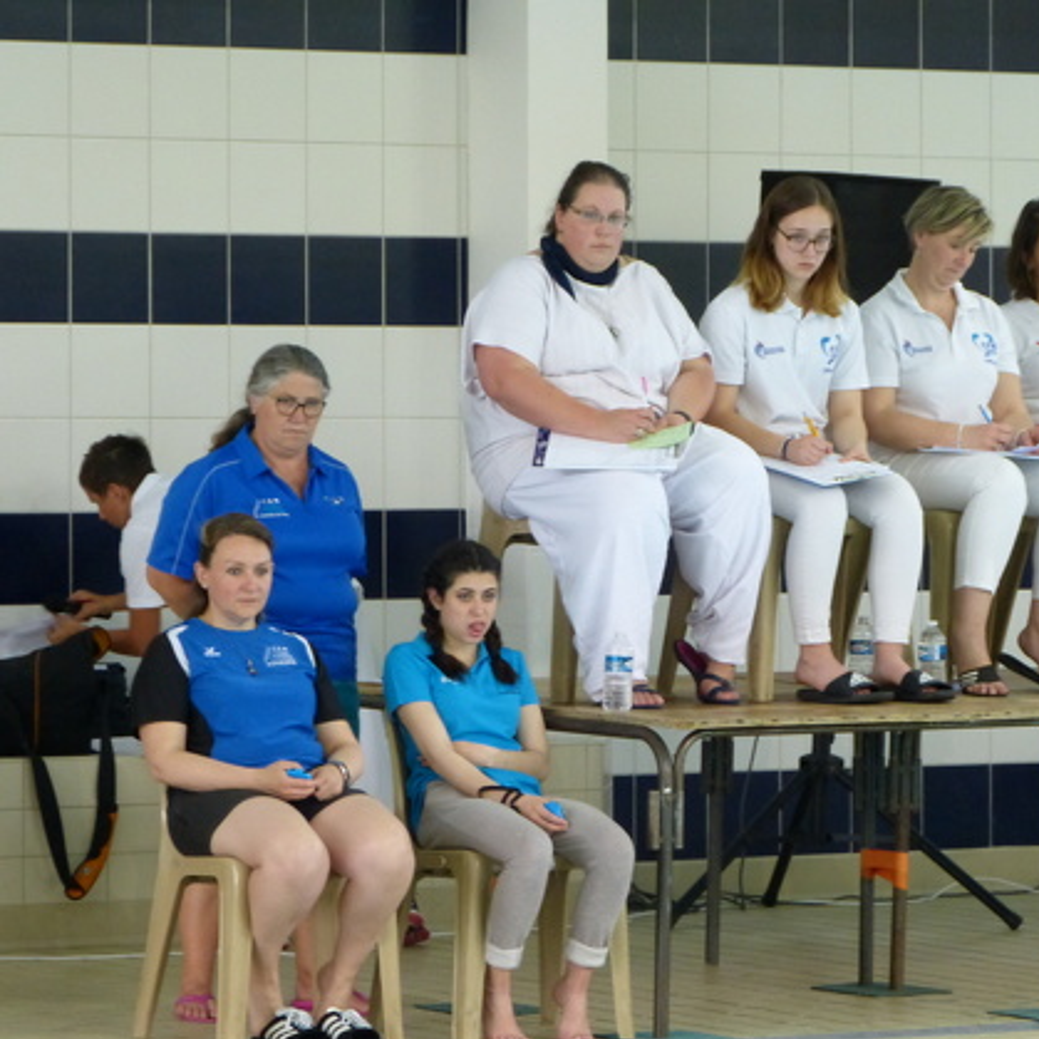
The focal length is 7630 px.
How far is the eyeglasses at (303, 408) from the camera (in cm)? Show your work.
Opposite edges: (274, 405), (325, 407)
Real size ≈ 12.3 cm
Apparent size = √((325 - 274)² + (407 - 405)²) = 51 px
Distance from the camera = focal length × real size / apparent size = 7630 × 12.3 / 51 = 1840.2 cm
